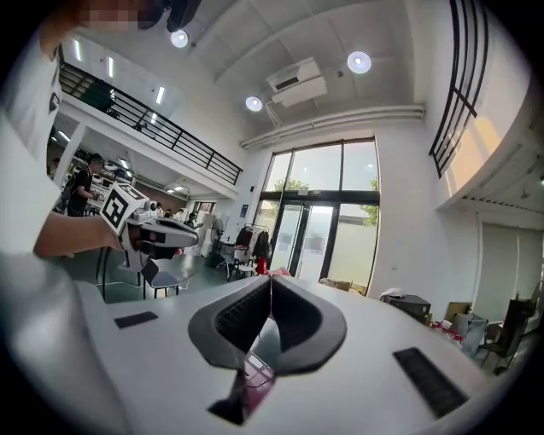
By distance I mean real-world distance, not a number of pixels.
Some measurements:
what is distance between the spot at pixel 362,157 and the spot at pixel 319,99
No need to be exact. Reply in plain English.
=> Somewhere around 8 feet.
what is distance between the spot at pixel 327,266 and the spot at pixel 368,179
No need to be exact. Reply in plain English.
=> Somewhere around 8 feet.
what is distance between the spot at pixel 365,241 and the spot at pixel 204,106
No need to be exact. Reply in plain English.
=> Somewhere around 21 feet.
In terms of depth, which comes first from the camera: the spot at pixel 204,106 or the spot at pixel 365,241? Reply in plain English.
=> The spot at pixel 365,241 is closer.
How much farther off is the spot at pixel 319,99 than the spot at pixel 368,179? No need to be exact. Reply in plain English.
=> It's 2 feet farther away.
